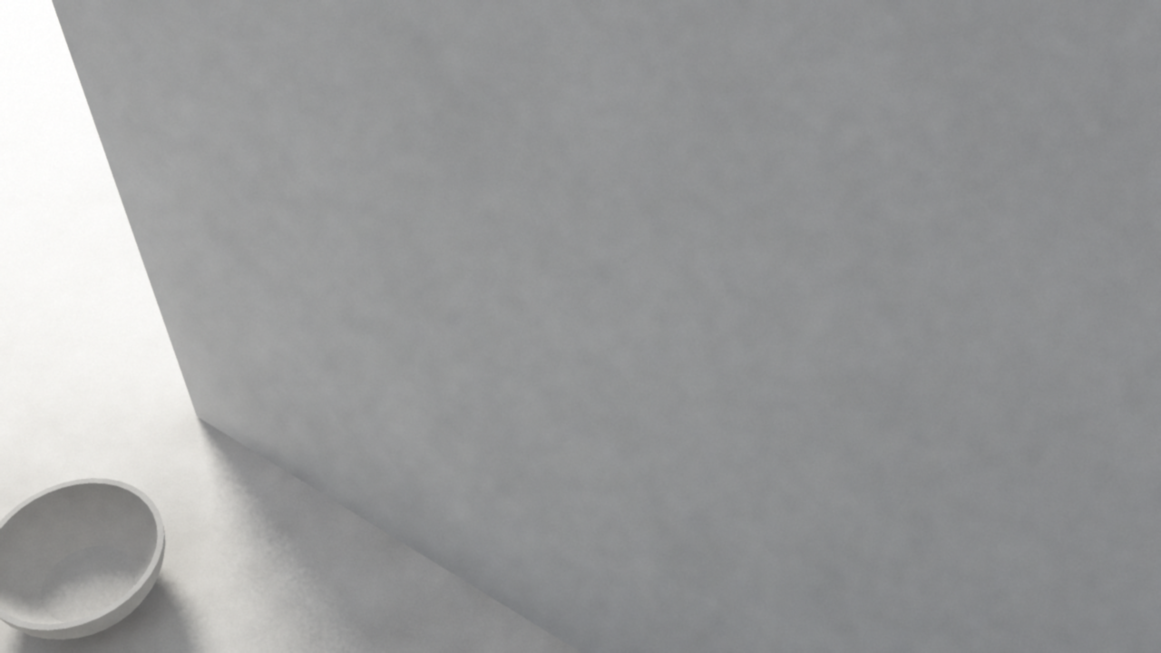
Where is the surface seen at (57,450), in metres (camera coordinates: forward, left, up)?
(0.727, 0.276, -0.065)

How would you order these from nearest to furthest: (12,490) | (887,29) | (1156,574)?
(887,29) < (1156,574) < (12,490)

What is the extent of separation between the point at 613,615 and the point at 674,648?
0.03 m

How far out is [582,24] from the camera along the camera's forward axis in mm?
382

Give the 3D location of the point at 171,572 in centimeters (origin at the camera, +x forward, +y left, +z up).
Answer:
(67.1, 20.0, -12.0)

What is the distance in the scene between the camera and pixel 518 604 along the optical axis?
2.111ft

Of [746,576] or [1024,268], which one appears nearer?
[1024,268]

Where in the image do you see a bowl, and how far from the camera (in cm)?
(78,558), 67.4 cm

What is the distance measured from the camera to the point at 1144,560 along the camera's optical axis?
1.248 ft

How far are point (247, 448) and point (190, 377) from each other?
4.8cm

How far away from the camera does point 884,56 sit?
328 mm

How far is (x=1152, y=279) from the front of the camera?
1.056ft

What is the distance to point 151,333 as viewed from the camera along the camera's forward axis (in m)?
0.79

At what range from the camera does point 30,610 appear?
64.9 cm

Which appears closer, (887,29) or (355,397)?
(887,29)

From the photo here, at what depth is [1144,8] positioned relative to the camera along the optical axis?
282mm

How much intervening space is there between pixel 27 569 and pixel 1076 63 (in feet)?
1.81

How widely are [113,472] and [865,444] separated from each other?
0.44 m
